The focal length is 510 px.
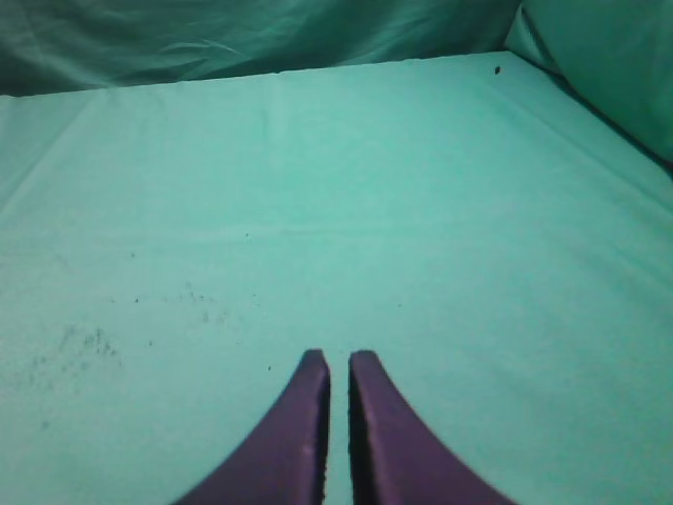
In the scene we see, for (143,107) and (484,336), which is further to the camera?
(143,107)

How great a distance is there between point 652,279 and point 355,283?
18.5cm

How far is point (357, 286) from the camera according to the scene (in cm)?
34.5

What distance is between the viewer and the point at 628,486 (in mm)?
228

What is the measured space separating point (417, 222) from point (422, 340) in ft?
0.38

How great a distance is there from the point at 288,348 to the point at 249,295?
57 millimetres

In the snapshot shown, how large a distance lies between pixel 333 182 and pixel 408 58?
31.9 centimetres

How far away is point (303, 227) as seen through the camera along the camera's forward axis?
1.326 ft

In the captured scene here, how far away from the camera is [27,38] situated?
2.230 ft

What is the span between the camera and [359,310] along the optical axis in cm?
32.8

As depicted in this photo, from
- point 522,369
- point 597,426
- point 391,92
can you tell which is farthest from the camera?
point 391,92

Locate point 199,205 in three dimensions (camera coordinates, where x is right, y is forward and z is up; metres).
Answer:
(-0.119, 0.442, 0.024)

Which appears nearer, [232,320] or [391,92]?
[232,320]

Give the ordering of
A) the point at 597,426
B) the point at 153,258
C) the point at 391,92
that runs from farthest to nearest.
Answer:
1. the point at 391,92
2. the point at 153,258
3. the point at 597,426

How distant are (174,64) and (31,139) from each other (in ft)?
0.71

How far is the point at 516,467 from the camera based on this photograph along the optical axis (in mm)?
240

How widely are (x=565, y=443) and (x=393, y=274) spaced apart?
14.5cm

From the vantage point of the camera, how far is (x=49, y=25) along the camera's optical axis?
2.211 ft

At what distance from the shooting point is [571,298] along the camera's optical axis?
1.045 ft

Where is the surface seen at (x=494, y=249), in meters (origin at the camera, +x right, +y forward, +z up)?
(0.109, 0.361, -0.011)

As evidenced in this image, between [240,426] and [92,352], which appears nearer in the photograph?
[240,426]

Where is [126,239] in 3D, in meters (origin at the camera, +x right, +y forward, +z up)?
(-0.168, 0.411, -0.004)

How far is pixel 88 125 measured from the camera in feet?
1.95
